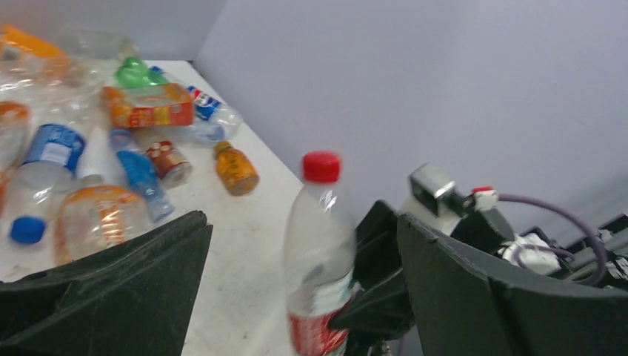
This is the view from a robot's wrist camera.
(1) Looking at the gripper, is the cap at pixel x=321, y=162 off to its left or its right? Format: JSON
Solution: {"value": "right"}
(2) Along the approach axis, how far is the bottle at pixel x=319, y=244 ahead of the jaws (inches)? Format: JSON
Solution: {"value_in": 1.9}
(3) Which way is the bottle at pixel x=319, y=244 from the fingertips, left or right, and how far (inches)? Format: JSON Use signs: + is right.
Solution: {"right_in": 0.4}
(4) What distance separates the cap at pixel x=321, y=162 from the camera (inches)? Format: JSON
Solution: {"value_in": 9.9}
